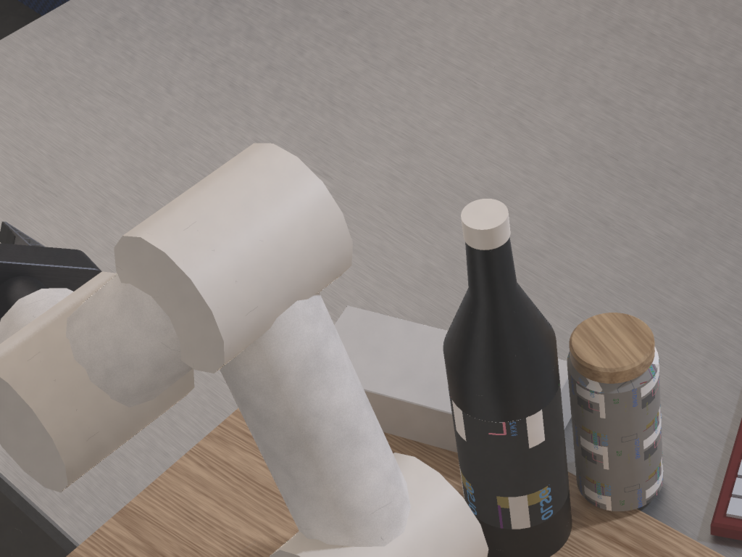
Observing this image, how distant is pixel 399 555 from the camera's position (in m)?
1.24

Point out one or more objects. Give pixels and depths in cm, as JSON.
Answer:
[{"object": "jar", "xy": [616, 411], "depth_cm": 135.5}]

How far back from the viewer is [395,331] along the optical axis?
60.58 inches

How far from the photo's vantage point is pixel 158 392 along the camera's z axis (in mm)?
1225

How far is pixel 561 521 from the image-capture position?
1.40 m

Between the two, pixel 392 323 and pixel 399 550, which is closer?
pixel 399 550

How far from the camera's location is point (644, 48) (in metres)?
1.84

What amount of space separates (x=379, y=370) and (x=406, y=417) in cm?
4.3

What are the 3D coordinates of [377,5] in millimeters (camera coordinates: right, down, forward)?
(7, -272, 1952)

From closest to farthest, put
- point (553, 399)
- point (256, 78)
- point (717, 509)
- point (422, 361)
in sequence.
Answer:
point (553, 399), point (717, 509), point (422, 361), point (256, 78)

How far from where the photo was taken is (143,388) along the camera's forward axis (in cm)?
120.9

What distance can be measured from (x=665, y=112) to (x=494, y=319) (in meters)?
0.56

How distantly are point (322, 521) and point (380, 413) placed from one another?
0.28 metres

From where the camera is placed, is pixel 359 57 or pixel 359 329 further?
pixel 359 57

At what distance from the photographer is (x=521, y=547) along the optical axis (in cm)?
139.5

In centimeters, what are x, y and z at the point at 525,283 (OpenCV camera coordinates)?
(12.8, 0.4, 162.6)

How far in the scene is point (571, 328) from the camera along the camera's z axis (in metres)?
1.58

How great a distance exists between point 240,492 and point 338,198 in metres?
0.34
